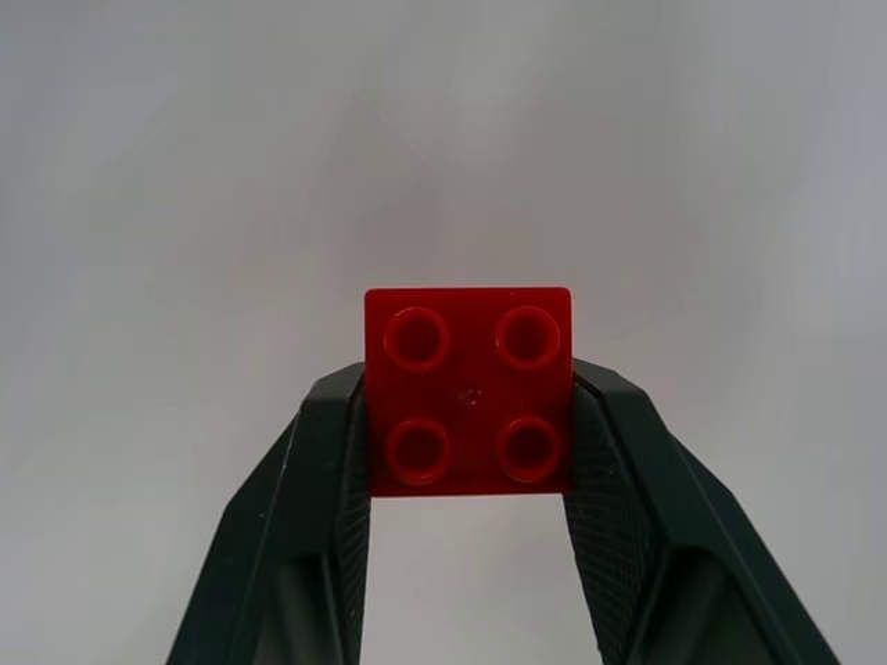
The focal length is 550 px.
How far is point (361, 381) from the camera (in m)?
0.086
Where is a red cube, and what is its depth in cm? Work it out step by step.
Location: (469, 366)
Opposite edges: (365, 392), (571, 390)
Apparent size = √((571 - 365)² + (392 - 390)²) = 206 px
True size ≈ 3.1 cm
Distance = focal length · true size / apparent size = 550 · 3.1 / 206 = 8.3 cm
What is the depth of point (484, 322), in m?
0.083
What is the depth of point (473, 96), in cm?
17.8
